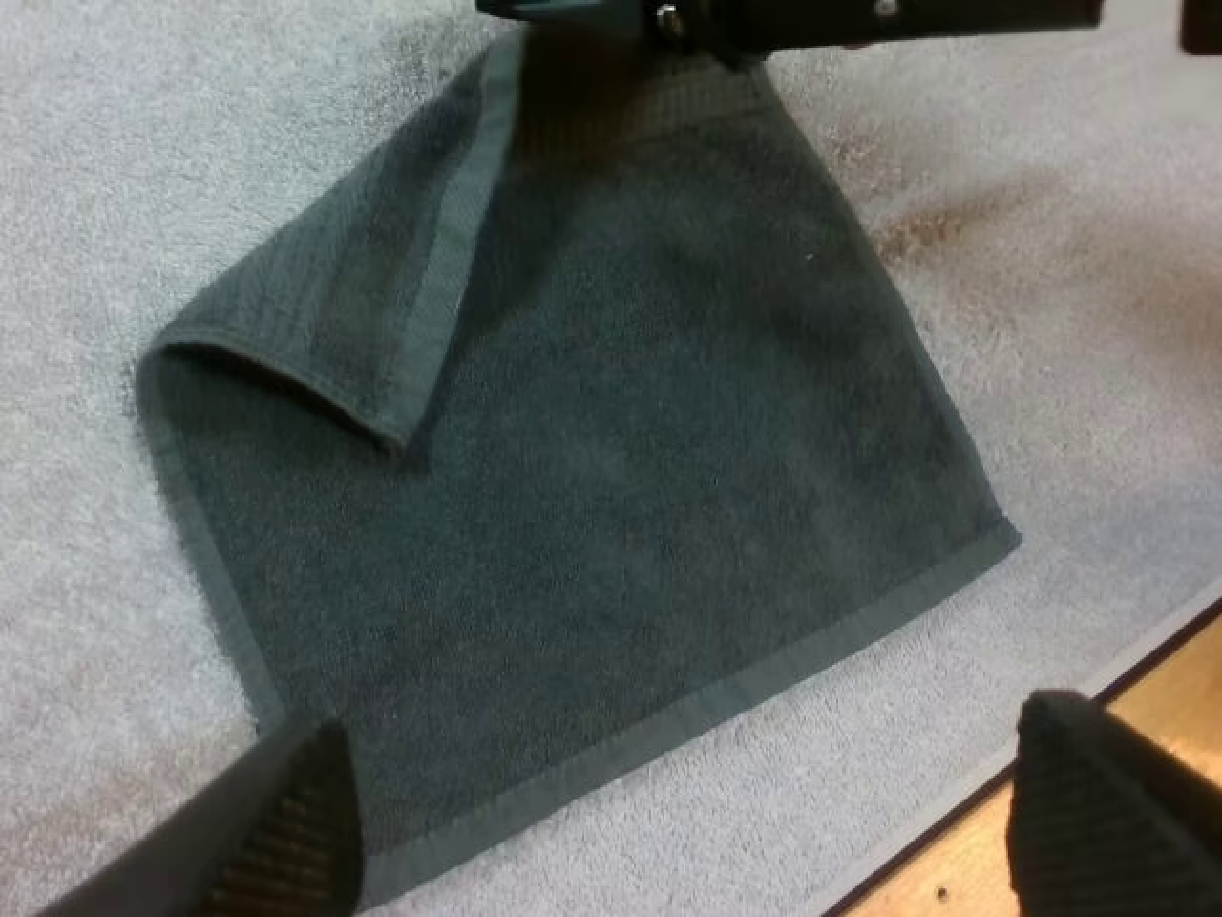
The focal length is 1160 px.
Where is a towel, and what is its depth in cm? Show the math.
Location: (562, 444)
Edge pixels: (384, 143), (698, 733)
Apparent size = √((698 − 384)² + (733 − 143)²) = 668 px
True size ≈ 23.3 cm
Depth = focal length × true size ÷ apparent size = 1160 × 23.3 ÷ 668 = 40.5 cm
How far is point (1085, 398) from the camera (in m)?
0.50
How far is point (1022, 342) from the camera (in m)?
0.49
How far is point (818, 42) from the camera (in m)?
0.33
